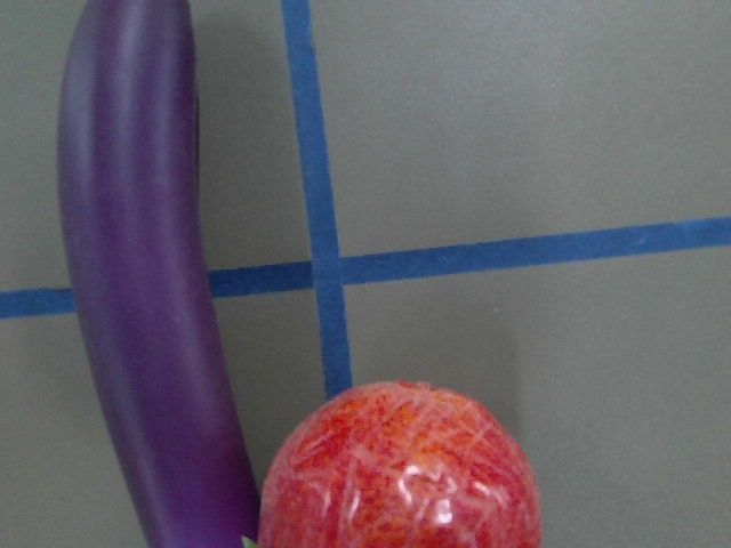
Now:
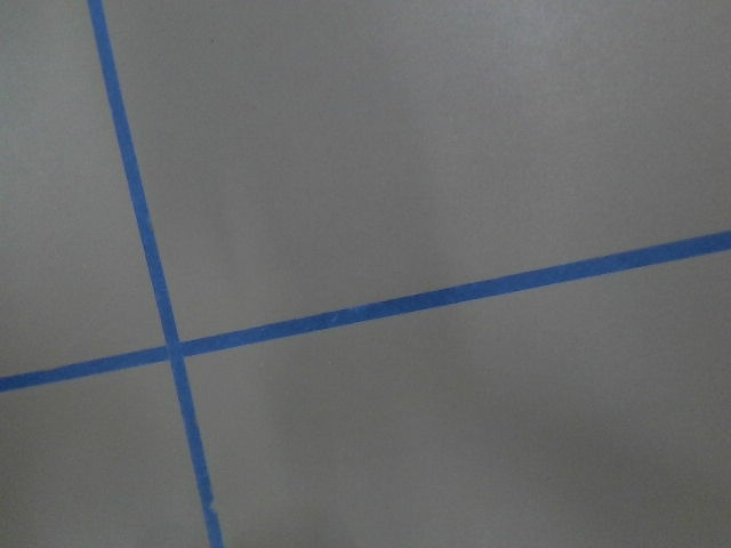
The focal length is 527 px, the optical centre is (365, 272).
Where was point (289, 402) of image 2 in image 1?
[541, 380]
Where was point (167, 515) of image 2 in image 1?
out of view
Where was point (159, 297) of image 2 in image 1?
[311, 169]
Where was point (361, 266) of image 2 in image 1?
[703, 151]
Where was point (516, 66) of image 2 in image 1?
out of view
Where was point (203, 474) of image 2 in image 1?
hidden
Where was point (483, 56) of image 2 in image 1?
out of view
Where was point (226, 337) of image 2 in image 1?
[434, 253]
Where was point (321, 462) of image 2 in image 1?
[588, 493]
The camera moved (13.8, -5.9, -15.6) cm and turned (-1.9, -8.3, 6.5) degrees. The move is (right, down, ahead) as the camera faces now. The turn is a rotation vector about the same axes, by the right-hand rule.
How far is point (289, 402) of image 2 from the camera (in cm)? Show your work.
Same point in image 1: (541, 380)
Lens distortion: small
Corrected for the turn = (541, 380) rotated by (1.9, 8.3, -6.5) degrees = (640, 342)
Disparity in x = 640 - 289 = 351 px
Pixels from centre = 640 - 365 = 275 px
Depth = (focal length × move right - pixels from centre × move ahead) / disparity = (527 × 13.8 - 275 × (-15.6)) / 351 = (7272.6 - (-4290)) / 351 = 11562.6 / 351 = 32.9 cm
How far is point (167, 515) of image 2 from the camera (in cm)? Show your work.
Same point in image 1: out of view, so can't triangulate
Depth by eye ≈ 35.0 cm
